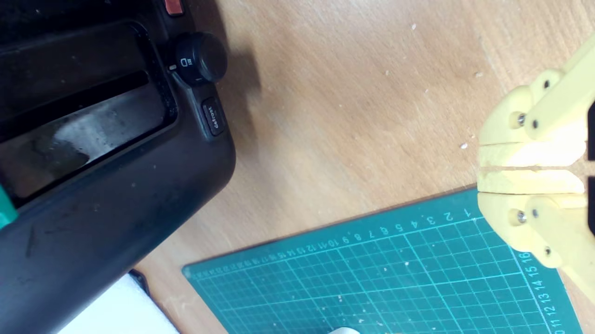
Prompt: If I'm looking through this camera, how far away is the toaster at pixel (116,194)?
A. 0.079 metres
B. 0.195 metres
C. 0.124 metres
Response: B. 0.195 metres

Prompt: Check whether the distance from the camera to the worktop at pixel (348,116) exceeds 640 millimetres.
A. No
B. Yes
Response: A. No

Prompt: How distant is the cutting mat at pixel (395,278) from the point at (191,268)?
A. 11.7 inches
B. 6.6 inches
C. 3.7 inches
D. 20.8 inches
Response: A. 11.7 inches

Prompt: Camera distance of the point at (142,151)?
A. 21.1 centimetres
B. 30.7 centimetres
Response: A. 21.1 centimetres

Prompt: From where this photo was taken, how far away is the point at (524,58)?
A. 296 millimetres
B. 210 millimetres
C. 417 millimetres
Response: B. 210 millimetres

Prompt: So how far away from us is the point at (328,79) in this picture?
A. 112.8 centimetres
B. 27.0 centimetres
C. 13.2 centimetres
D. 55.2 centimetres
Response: B. 27.0 centimetres

